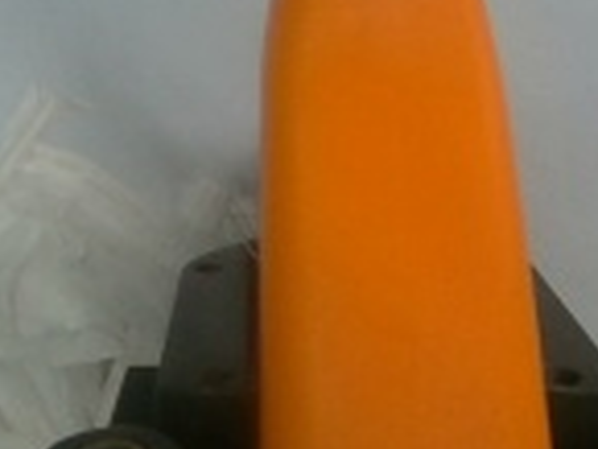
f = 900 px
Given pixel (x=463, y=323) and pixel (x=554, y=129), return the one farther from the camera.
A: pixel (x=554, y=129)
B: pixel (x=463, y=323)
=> A
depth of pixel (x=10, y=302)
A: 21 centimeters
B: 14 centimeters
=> B
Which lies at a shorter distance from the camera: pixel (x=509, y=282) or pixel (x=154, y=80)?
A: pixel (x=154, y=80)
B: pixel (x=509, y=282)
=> B
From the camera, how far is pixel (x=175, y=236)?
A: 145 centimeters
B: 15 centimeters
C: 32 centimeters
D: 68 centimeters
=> B
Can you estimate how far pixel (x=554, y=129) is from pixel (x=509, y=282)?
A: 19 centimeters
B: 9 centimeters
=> B
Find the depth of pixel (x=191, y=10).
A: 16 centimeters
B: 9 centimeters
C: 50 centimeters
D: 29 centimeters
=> A
